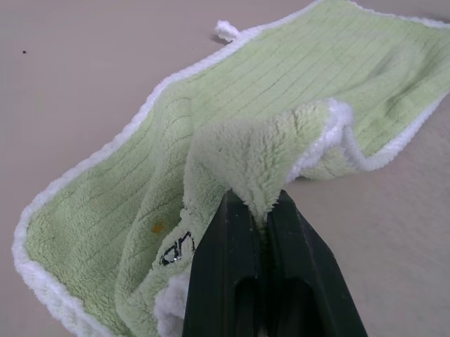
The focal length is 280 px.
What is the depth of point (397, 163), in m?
0.17
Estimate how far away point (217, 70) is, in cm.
18.3
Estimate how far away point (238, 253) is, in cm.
6.1
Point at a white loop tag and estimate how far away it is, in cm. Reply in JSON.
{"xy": [227, 29], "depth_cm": 21.2}
